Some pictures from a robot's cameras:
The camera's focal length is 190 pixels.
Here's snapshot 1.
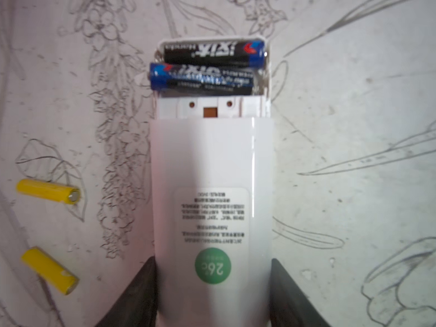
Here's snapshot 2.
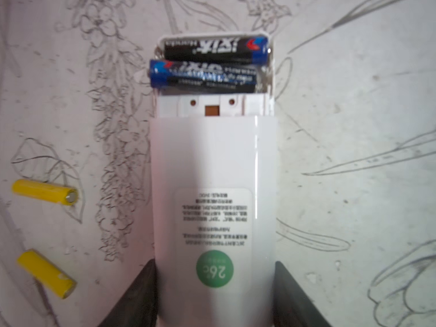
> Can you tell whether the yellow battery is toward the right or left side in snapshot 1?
left
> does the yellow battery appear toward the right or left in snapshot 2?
left
